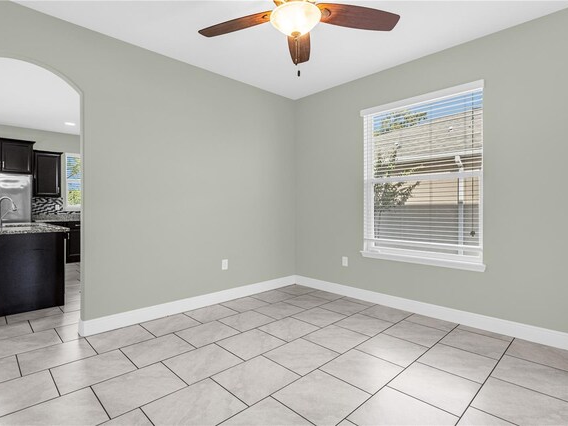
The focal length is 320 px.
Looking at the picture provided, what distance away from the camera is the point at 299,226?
188 inches

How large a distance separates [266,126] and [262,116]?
0.14 metres

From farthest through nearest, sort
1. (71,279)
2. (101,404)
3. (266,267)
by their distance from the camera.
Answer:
(71,279) → (266,267) → (101,404)

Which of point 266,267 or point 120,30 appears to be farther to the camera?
point 266,267

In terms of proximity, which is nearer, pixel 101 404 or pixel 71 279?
pixel 101 404

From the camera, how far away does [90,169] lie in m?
2.94

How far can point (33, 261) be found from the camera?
143 inches

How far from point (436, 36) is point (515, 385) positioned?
2878 mm

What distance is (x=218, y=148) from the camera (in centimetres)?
391

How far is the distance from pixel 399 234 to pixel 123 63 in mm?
3346

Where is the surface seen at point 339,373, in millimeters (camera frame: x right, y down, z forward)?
(386, 1113, 2239)

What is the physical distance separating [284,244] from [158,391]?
2.85 meters

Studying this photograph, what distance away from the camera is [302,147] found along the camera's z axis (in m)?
4.70

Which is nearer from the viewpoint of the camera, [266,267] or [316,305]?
[316,305]

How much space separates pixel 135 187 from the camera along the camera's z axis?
127 inches

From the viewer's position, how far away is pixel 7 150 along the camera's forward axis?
5.90 m

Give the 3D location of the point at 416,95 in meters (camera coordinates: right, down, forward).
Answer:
(1.41, -1.25, 3.42)

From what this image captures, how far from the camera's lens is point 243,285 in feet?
13.7

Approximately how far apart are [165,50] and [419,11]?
2.40 metres

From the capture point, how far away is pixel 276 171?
180 inches

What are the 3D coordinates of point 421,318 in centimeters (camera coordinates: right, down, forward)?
(142, 109, 330)

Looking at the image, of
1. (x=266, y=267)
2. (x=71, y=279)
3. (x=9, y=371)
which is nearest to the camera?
(x=9, y=371)

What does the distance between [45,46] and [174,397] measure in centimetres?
289
